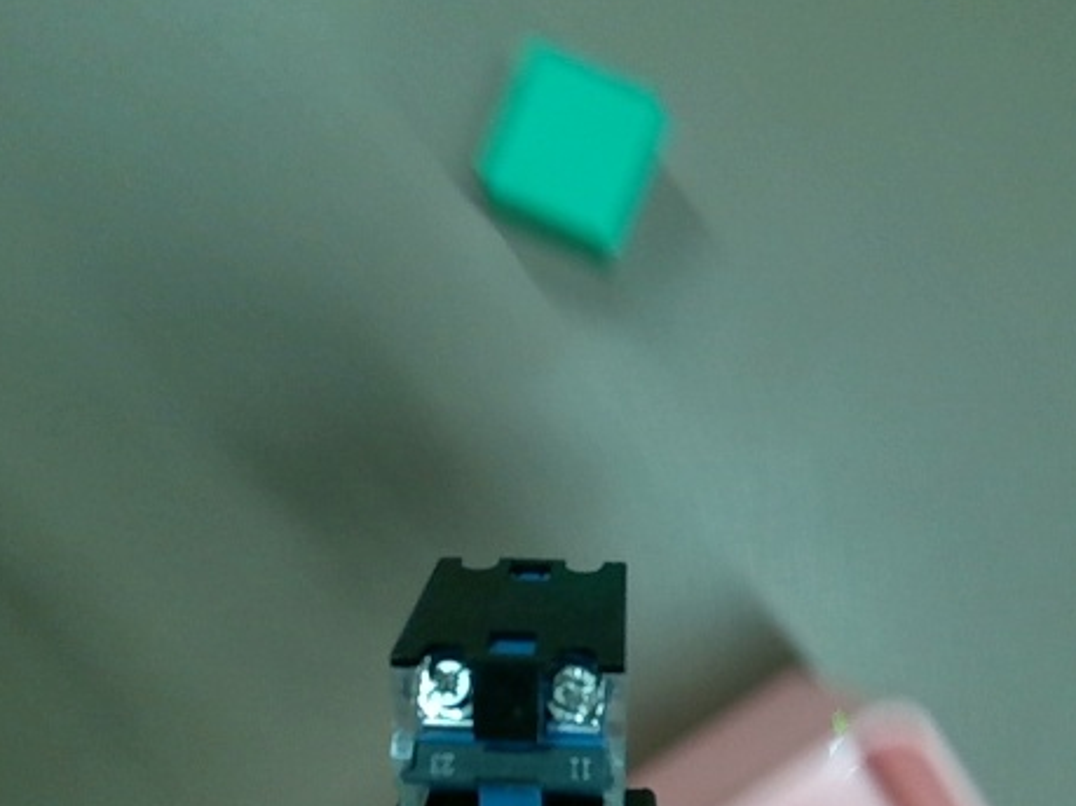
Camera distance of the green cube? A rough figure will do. About 299 mm.
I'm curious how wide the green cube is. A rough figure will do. About 55 mm.
